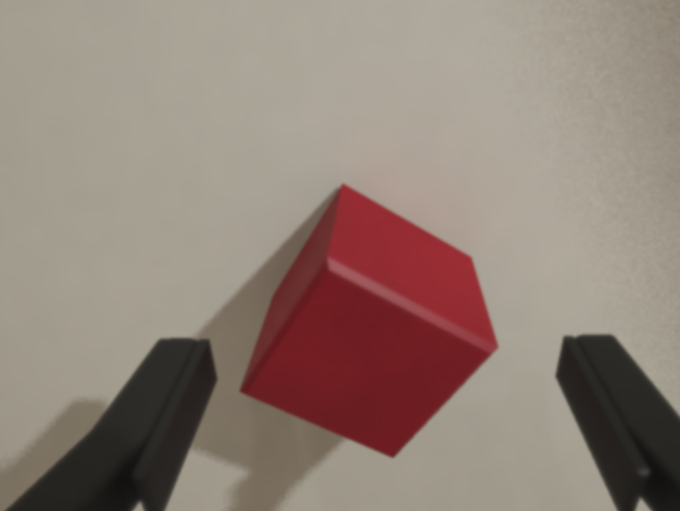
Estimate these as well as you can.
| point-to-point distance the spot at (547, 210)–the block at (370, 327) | 6 centimeters |
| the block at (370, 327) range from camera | 10 centimeters |
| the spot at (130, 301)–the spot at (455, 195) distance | 10 centimeters |
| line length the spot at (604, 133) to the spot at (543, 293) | 5 centimeters |
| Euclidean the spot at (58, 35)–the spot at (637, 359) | 18 centimeters |
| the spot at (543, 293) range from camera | 14 centimeters |
